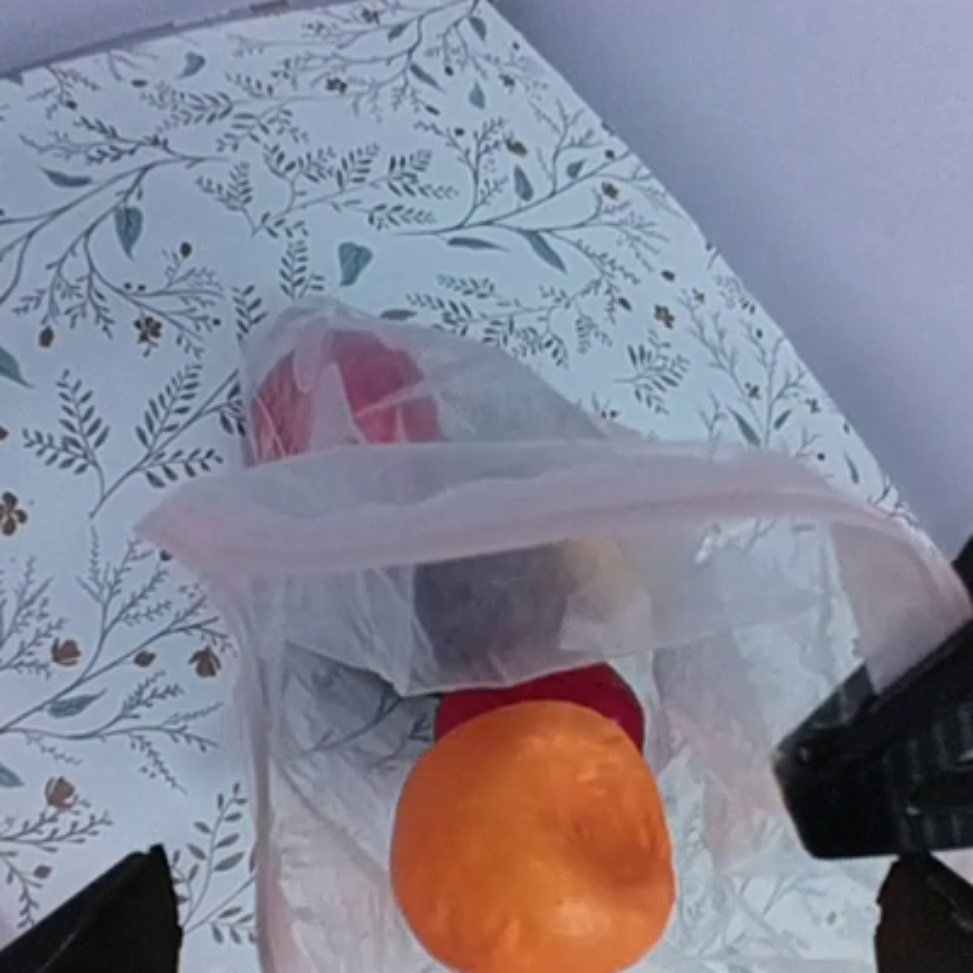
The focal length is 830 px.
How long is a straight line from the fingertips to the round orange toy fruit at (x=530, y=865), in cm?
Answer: around 8.3 centimeters
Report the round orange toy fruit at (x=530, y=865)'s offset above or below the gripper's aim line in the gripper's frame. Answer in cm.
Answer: down 6.1 centimeters
